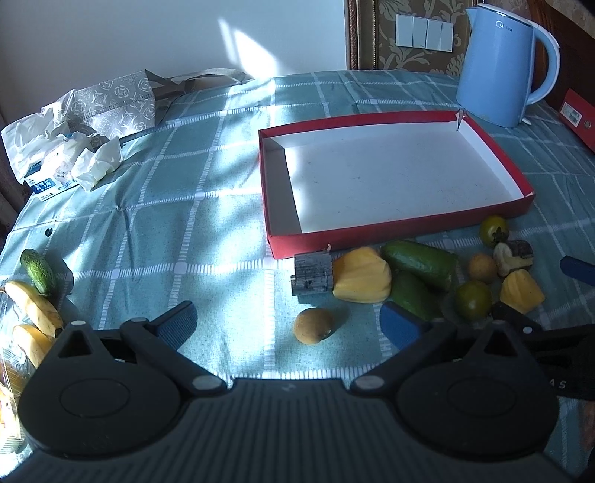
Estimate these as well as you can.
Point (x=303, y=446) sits 4 centimeters from the camera.
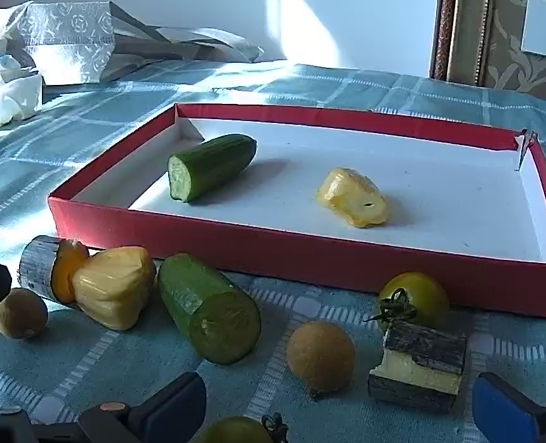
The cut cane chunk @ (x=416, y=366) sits 17 centimeters from the camera.
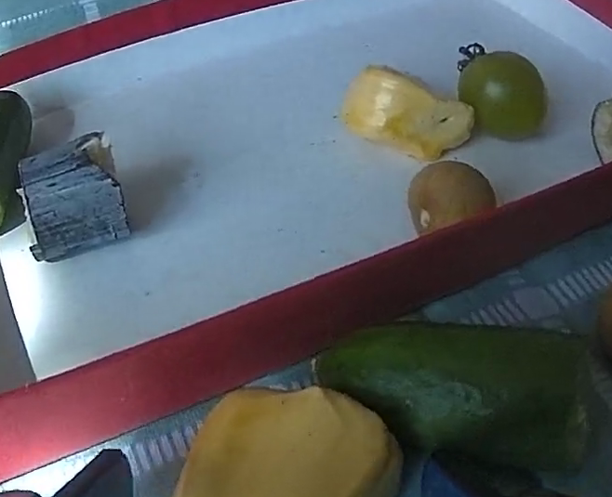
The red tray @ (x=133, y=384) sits 16 centimeters from the camera.
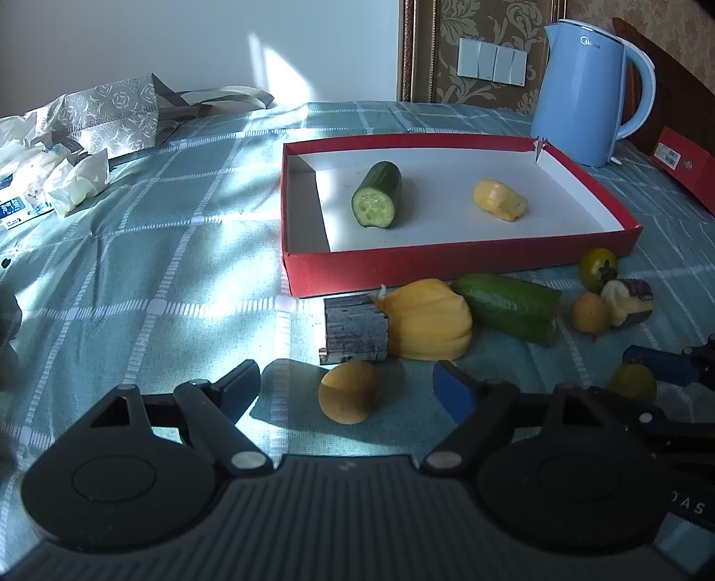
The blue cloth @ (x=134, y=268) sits 23 centimeters from the camera.
